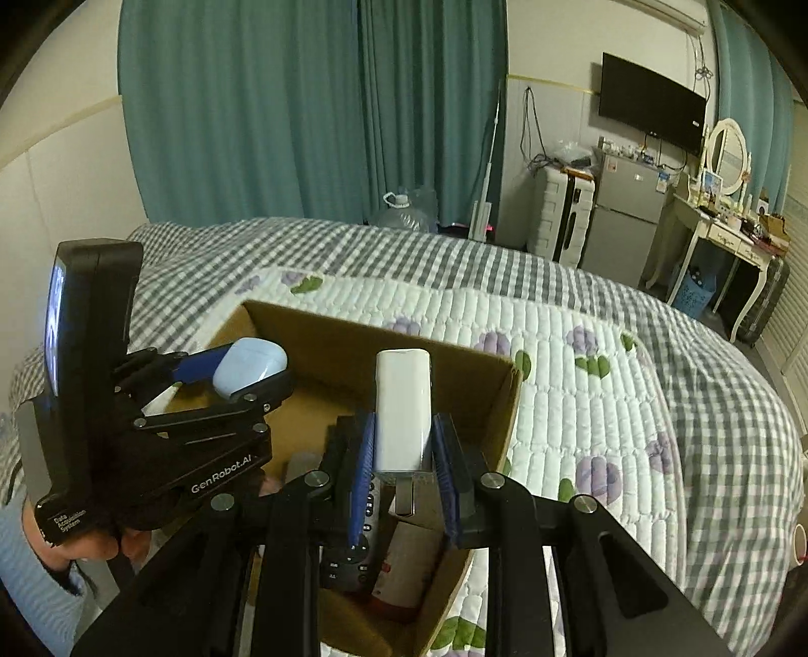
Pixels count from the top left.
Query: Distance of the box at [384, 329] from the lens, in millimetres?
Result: ~204 mm
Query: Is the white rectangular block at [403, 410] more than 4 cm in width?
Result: no
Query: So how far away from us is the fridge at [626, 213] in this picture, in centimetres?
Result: ~122 cm
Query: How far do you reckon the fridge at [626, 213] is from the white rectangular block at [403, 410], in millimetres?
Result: ~1748 mm
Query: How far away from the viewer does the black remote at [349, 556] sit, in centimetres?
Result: ~19 cm
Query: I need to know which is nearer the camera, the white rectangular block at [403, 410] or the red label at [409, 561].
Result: the white rectangular block
